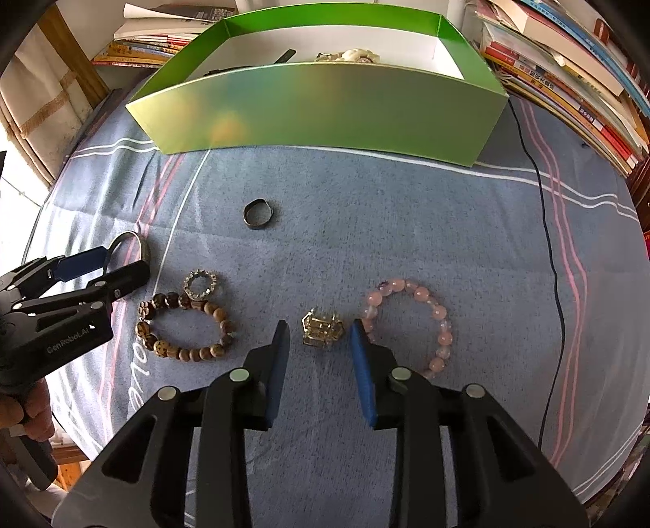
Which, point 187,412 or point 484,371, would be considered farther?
point 484,371

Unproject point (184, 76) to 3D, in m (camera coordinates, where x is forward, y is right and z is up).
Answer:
(0.175, -0.142, 0.196)

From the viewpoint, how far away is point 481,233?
14.1cm

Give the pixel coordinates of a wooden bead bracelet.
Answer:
[219, 314]

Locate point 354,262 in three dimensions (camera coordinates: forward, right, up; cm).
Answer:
(14.3, 1.9, 0.1)

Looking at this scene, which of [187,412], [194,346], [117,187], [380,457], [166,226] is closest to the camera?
[187,412]

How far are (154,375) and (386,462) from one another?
0.15m

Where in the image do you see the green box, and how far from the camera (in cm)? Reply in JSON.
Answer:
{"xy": [325, 109], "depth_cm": 13.7}

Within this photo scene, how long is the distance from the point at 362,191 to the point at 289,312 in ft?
0.29

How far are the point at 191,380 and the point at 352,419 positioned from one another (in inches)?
3.88

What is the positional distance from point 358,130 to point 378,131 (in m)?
0.01

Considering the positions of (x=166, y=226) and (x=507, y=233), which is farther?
(x=166, y=226)

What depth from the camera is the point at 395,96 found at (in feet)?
0.38

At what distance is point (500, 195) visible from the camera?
14.8 centimetres

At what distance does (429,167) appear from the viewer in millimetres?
160

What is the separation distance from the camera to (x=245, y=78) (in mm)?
115

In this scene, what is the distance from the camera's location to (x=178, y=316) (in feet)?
0.46

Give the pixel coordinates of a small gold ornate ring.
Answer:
(320, 331)

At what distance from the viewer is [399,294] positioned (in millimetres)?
135

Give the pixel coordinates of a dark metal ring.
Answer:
(257, 224)

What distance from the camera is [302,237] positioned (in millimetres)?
151

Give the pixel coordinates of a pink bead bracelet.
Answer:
(445, 337)

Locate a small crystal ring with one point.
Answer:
(199, 274)
